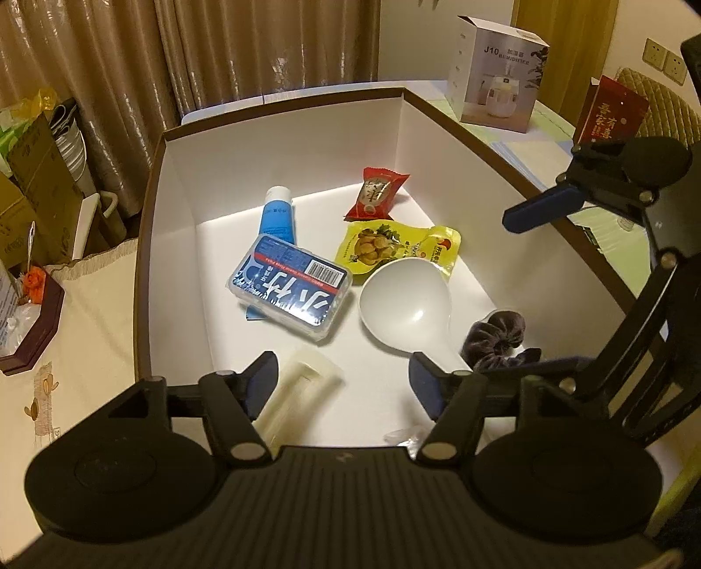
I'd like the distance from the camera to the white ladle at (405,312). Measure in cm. Approximately 25 cm
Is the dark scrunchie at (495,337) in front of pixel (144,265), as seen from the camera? No
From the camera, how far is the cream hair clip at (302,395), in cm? Approximately 22 cm
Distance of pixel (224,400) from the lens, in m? Approximately 0.08 m
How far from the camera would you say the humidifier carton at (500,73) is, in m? Approximately 0.40 m
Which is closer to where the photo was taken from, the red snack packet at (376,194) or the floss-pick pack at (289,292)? The floss-pick pack
